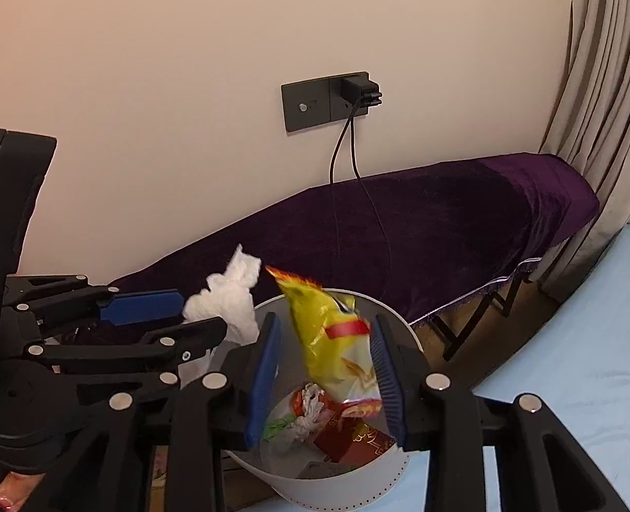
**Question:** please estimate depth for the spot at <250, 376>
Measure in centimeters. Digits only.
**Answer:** 8.7

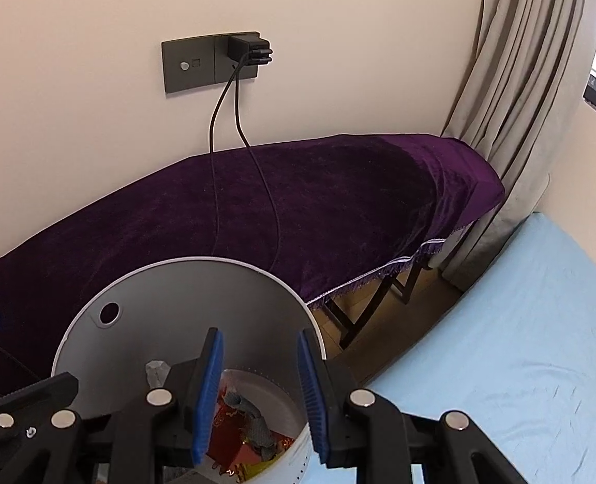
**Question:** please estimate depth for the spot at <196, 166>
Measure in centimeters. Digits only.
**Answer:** 50.9

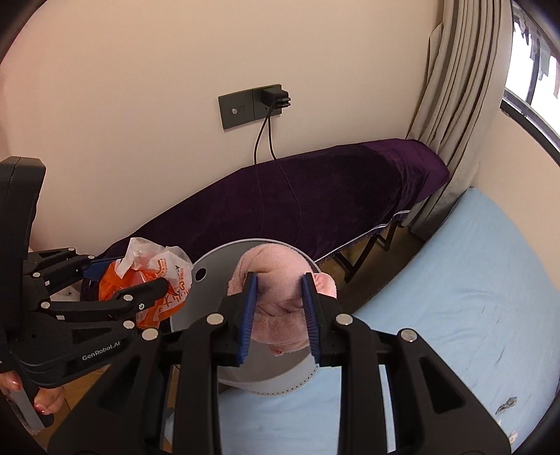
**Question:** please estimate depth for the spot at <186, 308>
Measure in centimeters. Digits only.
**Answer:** 30.1

